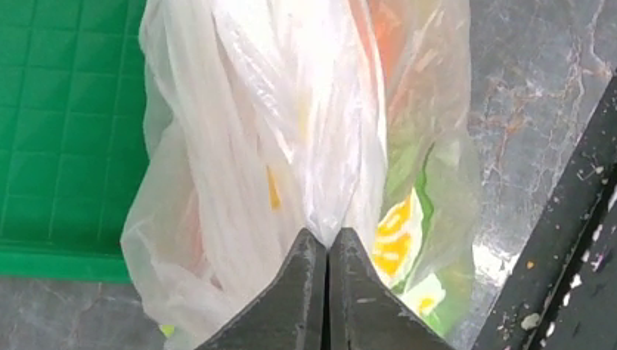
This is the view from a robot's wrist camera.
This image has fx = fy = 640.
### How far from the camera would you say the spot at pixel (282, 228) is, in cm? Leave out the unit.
13.8

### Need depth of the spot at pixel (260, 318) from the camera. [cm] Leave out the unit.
9.2

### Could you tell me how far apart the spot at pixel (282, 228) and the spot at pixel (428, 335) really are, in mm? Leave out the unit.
57

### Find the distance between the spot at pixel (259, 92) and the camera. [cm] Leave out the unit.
13.3

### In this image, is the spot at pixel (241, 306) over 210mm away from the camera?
no

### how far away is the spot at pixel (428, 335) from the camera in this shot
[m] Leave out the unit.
0.086

